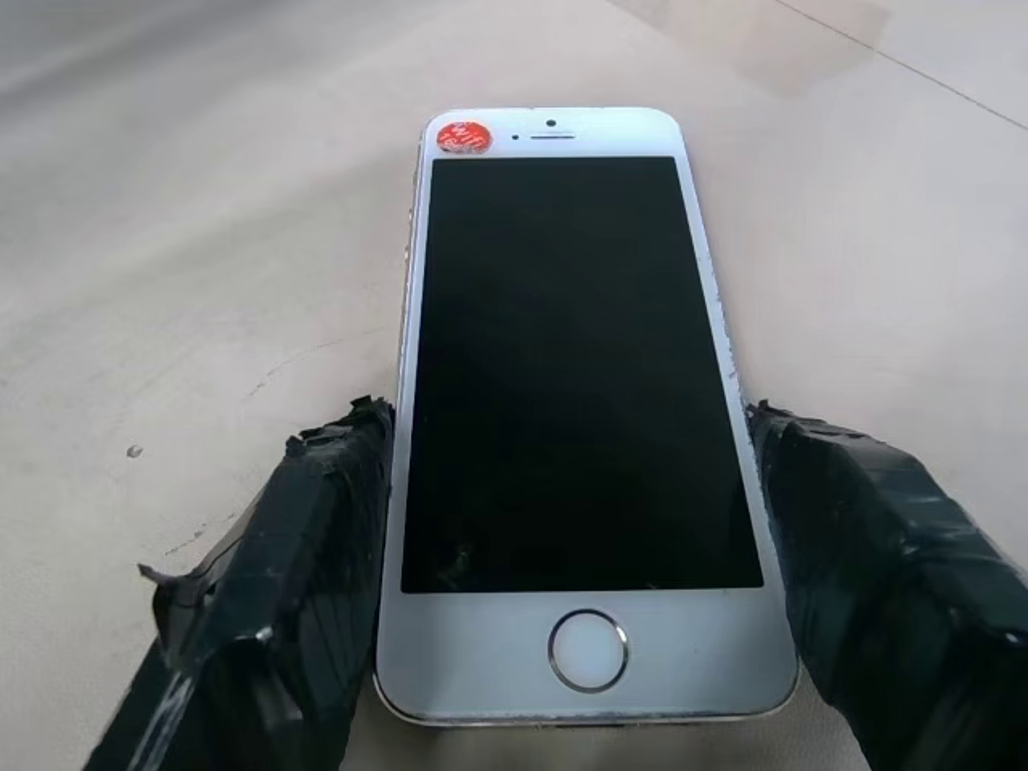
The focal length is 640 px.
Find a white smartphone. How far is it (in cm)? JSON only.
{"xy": [571, 370], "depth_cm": 10.6}
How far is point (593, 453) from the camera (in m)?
0.097
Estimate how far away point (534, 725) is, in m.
0.077
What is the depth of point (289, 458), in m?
0.080
